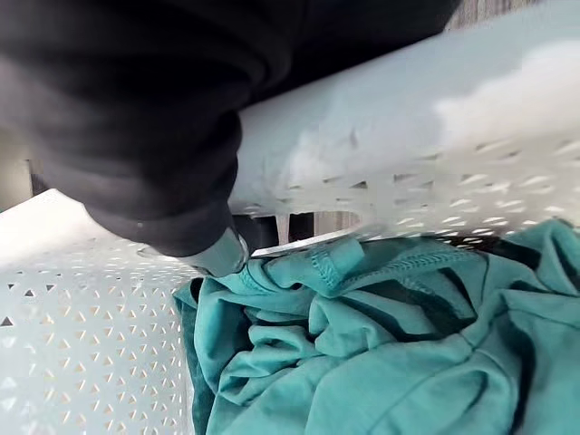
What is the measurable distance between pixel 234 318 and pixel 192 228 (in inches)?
4.52

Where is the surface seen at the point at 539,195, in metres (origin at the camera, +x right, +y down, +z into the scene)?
(0.086, -0.011, 0.090)

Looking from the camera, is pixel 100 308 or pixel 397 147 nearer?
pixel 397 147

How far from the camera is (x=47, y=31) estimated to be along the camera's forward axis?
30 millimetres

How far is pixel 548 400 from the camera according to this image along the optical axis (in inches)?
3.56

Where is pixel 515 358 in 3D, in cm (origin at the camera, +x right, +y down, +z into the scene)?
(8.6, 4.8, 10.0)

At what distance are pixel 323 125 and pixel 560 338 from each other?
11.5 cm

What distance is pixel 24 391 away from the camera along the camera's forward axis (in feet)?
0.478

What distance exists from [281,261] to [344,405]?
6.7cm

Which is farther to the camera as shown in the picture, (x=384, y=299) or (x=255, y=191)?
(x=384, y=299)

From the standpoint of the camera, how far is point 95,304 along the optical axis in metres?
0.180

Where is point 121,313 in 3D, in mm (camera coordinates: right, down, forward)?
(-115, 61, 195)

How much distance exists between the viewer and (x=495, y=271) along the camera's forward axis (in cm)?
12.0

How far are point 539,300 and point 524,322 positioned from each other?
11 millimetres

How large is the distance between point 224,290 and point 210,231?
0.312ft

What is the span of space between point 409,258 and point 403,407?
0.062 metres

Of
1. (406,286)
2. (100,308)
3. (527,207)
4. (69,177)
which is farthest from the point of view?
(100,308)

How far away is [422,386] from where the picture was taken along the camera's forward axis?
0.343 feet

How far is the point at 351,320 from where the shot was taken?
126 mm

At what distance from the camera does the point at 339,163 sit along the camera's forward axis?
0.066m

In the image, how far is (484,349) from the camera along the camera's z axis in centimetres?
10.3

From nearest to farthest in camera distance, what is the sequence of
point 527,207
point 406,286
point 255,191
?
1. point 255,191
2. point 527,207
3. point 406,286

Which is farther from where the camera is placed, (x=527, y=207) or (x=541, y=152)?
(x=527, y=207)
